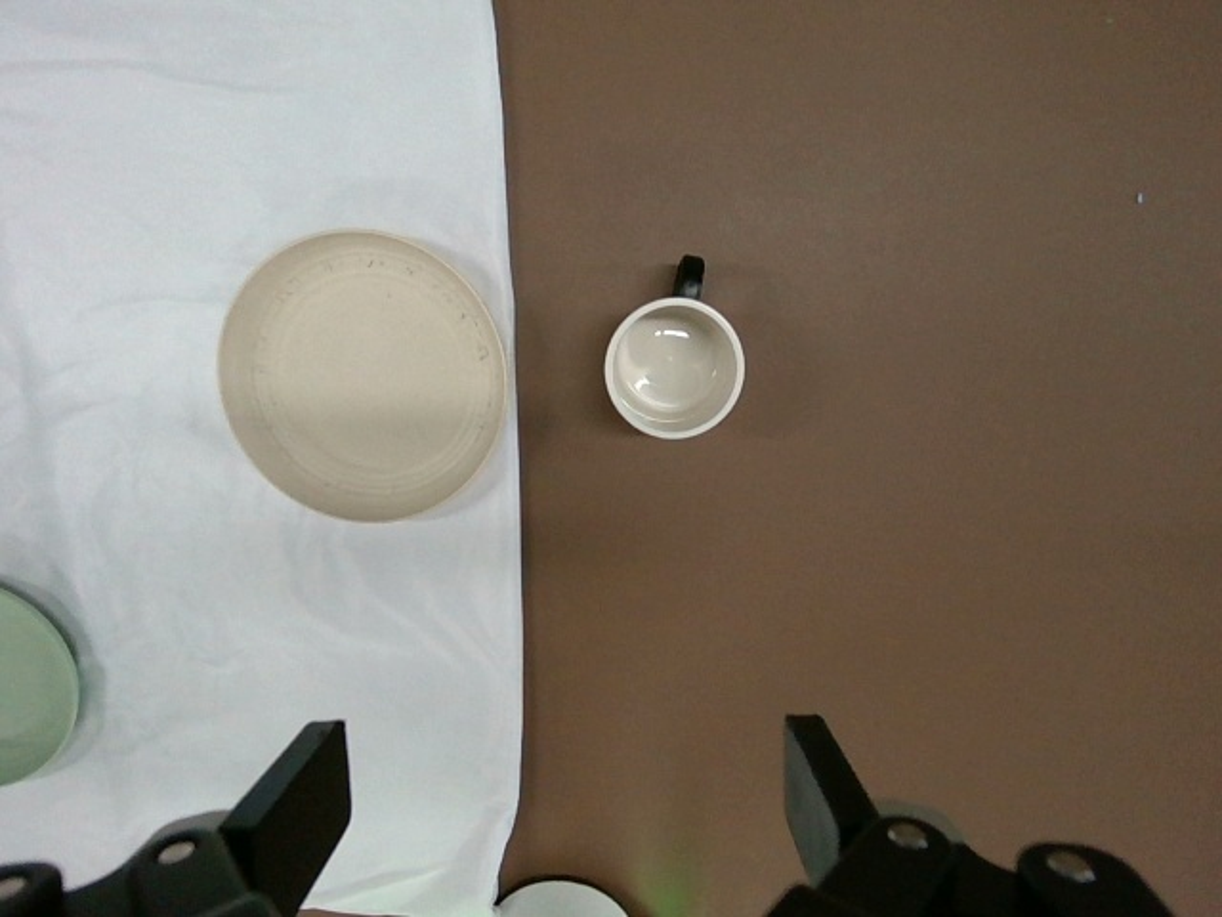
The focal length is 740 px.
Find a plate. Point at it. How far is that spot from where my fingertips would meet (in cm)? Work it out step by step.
Where the fingertips would meet: at (567, 730), depth ~ 16.4 cm
Plate: at (363, 354), depth ~ 58.6 cm
Ahead = object depth - fingertip depth = 58.6 - 16.4 = 42.2 cm
Right of the fingertips ~ -18.9 cm
Down from the fingertips ~ -14.5 cm
Total distance = sqrt(ahead**2 + right**2 + down**2) = sqrt(42.2**2 + (-18.9)**2 + (-14.5)**2) = 48.5 cm
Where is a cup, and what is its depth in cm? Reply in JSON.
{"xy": [676, 367], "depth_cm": 58.1}
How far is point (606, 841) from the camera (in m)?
0.681
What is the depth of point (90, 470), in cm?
61.8
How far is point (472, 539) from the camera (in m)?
0.618
